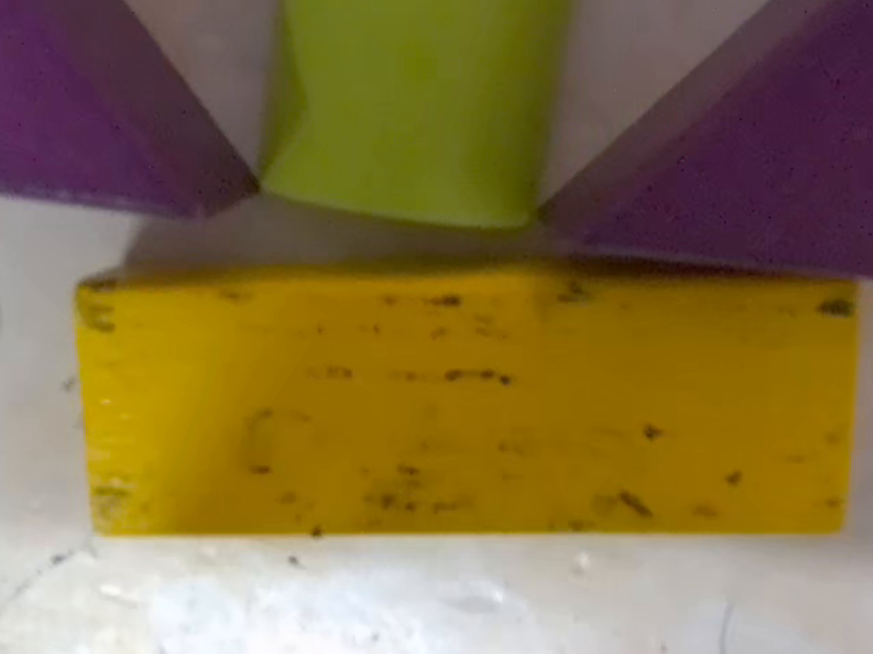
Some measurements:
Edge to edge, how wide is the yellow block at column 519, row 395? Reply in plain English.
The true width of the yellow block at column 519, row 395 is 3.0 centimeters.
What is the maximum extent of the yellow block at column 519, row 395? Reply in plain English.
From one end to the other, the yellow block at column 519, row 395 is roughly 9.2 centimeters.
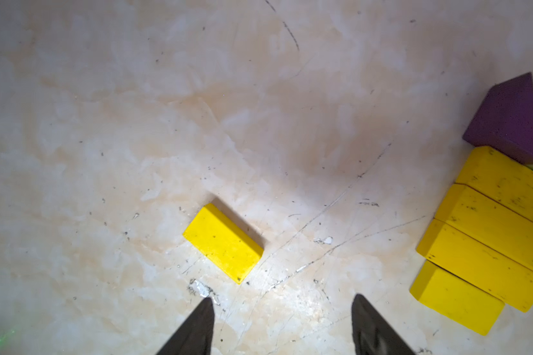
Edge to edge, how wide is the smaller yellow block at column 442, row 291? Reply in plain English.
The true width of the smaller yellow block at column 442, row 291 is 3.1 centimeters.
